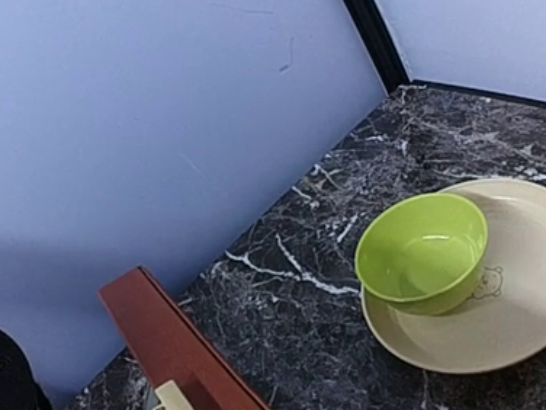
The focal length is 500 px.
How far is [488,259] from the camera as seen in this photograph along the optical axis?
40.0 centimetres

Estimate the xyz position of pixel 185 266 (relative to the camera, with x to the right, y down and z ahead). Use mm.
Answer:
(-117, 81, 651)

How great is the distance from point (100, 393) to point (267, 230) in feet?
0.921

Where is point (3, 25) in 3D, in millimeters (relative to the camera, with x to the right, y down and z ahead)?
(-285, -193, 454)

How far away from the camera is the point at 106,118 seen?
1.790ft

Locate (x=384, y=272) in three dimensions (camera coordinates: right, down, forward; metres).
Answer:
(0.095, 0.058, 0.417)

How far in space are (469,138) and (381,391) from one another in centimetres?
31.1

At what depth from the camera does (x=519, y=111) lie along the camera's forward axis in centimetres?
52.5

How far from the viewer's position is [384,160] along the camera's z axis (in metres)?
0.587

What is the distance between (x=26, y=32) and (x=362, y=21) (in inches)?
17.72

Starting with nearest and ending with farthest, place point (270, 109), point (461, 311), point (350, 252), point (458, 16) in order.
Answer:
point (461, 311) → point (350, 252) → point (458, 16) → point (270, 109)

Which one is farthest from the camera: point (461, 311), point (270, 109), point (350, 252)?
point (270, 109)

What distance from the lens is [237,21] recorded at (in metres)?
0.598

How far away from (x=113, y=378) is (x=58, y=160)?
0.850 ft

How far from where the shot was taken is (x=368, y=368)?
15.40 inches

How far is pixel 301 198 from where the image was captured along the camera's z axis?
0.611 meters

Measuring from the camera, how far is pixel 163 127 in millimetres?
585

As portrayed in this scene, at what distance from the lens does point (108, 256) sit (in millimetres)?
588

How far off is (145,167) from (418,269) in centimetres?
34.3

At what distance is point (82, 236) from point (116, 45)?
225mm

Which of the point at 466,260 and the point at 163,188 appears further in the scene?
the point at 163,188

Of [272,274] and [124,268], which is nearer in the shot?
[272,274]

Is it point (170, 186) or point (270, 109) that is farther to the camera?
point (270, 109)
